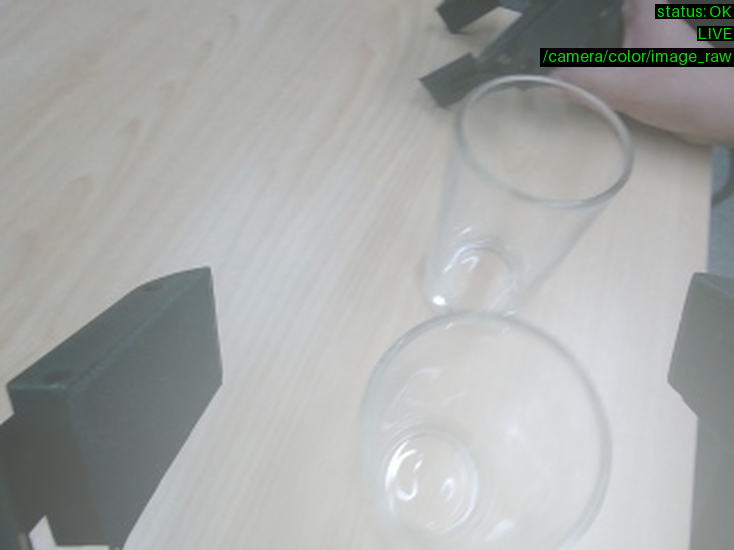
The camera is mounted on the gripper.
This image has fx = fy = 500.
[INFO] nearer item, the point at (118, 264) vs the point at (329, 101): point at (118, 264)
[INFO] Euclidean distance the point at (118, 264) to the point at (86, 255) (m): 0.018
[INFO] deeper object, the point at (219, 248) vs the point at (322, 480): point at (219, 248)
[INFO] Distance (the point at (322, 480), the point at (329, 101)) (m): 0.232
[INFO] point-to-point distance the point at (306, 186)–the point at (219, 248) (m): 0.062
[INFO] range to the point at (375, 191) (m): 0.294
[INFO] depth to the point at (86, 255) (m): 0.268
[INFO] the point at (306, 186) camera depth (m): 0.294
